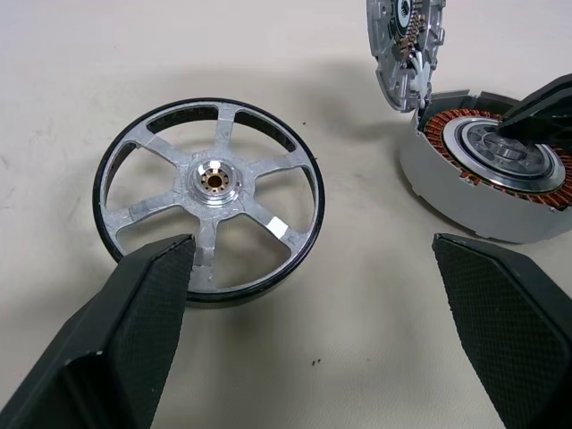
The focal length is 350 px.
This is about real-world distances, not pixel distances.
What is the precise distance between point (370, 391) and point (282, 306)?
39mm

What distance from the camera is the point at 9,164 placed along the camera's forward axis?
15.1 centimetres

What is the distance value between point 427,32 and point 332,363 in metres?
0.168

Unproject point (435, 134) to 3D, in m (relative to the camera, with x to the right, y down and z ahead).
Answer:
(0.075, -0.041, 0.175)

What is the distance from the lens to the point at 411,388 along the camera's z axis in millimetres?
110

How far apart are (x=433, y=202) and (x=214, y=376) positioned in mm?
120

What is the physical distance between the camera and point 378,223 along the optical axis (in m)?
0.157

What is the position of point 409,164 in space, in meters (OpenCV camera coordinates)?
(0.061, -0.025, 0.171)

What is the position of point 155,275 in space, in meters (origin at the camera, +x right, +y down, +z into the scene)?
(-0.027, 0.012, 0.073)

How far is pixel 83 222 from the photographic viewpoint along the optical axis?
0.449 feet

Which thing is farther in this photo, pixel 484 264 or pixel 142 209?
pixel 142 209

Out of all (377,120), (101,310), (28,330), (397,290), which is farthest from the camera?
(377,120)

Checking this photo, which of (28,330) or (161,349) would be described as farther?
(28,330)

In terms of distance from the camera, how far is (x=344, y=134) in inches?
7.69

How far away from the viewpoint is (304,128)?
194 mm

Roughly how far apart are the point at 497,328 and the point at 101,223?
4.48 inches

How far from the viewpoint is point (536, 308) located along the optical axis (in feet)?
0.205

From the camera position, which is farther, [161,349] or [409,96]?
[409,96]

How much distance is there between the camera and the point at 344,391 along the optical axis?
110mm

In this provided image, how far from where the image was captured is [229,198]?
0.124m

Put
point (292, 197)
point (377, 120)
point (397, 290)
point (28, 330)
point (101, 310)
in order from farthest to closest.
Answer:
point (377, 120) > point (292, 197) > point (397, 290) > point (28, 330) > point (101, 310)

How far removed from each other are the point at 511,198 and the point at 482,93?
8.6cm

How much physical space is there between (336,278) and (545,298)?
7.7cm
